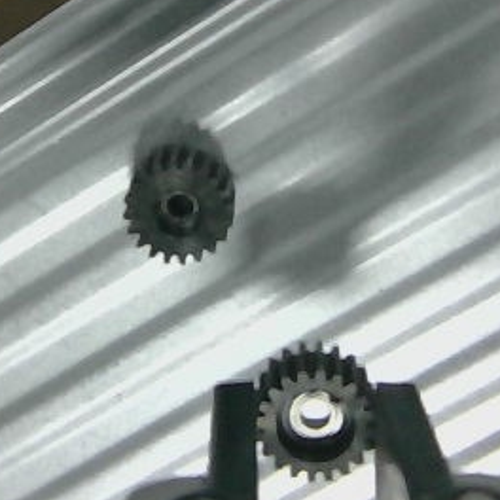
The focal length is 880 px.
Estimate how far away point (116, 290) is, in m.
0.185
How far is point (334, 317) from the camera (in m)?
0.185
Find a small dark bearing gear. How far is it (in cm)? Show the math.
Pixel: (315, 392)
Edge pixels: (315, 347), (315, 478)
Size in the image = 478 - 347 = 131 px
True size: about 2.1 cm
Depth = focal length * true size / size in the image = 880 * 2.1 / 131 = 14.1 cm
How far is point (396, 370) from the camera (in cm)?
18.7
